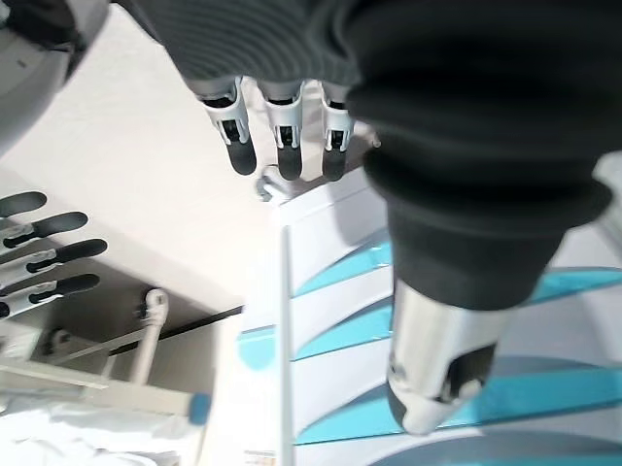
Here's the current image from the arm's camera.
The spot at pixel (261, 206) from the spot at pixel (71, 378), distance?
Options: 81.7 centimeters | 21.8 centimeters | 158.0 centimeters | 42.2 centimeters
81.7 centimeters
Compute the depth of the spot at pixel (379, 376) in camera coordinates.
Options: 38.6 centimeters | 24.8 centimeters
38.6 centimeters
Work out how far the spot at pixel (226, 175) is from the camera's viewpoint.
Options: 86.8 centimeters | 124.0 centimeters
86.8 centimeters
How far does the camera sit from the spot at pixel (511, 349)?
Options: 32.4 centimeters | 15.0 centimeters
32.4 centimeters
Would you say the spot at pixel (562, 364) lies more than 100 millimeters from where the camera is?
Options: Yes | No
Yes
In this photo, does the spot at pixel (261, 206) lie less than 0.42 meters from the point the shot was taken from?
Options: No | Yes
No
